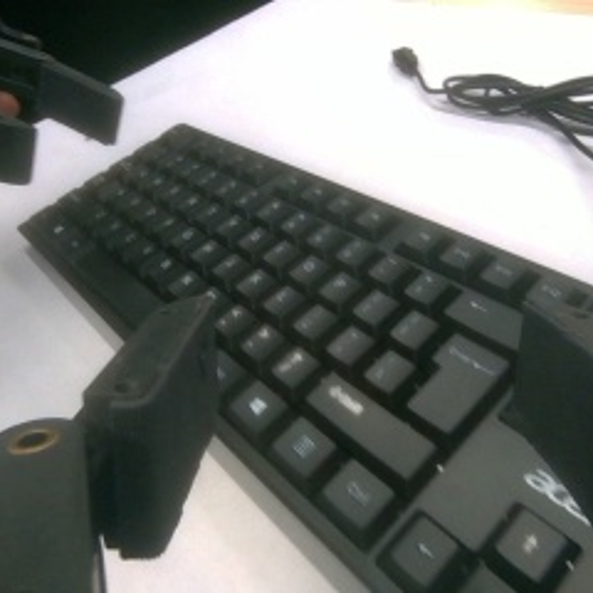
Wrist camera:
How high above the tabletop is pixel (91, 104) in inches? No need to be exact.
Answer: 3 inches
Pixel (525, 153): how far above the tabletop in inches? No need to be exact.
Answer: 0 inches
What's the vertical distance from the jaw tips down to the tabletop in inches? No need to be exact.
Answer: 3 inches
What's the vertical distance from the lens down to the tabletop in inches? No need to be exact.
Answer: 7 inches
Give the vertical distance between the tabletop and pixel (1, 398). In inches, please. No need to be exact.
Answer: 0 inches
